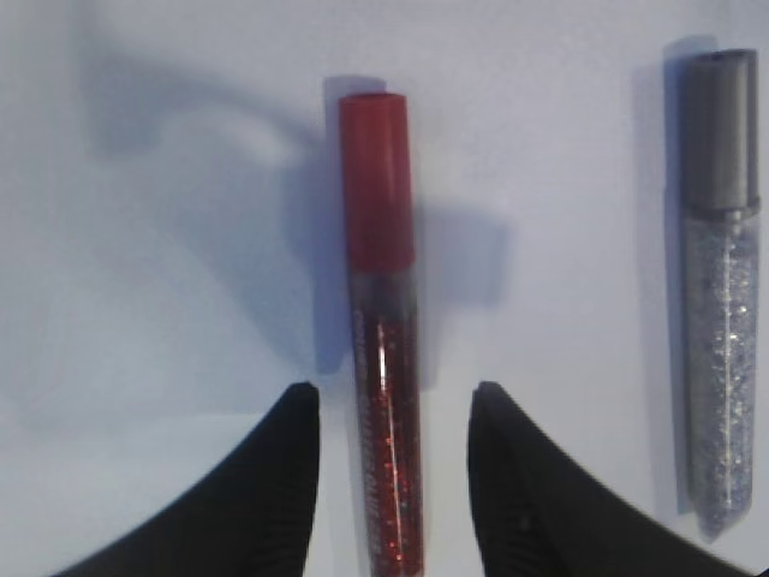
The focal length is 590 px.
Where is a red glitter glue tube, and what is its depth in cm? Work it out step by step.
Location: (385, 361)
Endpoints: (352, 336), (417, 333)
Size in pixels = √((417 - 352)² + (336 - 333)²) = 65 px
Real size ≈ 1.3 cm
Depth = focal length × real size / size in pixels = 590 × 1.3 / 65 = 11.8 cm
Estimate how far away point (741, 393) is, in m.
0.142
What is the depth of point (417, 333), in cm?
12.6
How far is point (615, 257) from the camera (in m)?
0.133
